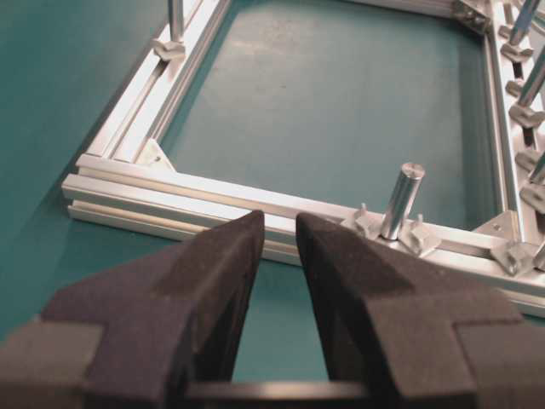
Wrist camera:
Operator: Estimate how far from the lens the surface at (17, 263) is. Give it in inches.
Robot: approx. 12.6 in
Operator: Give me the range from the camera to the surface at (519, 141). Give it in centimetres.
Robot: approx. 38.3 cm
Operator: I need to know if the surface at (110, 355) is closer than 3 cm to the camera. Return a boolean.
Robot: false
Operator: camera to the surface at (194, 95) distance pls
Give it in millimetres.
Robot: approx. 434 mm
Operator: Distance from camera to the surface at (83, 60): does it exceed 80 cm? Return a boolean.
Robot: false
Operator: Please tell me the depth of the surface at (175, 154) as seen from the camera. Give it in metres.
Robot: approx. 0.388 m
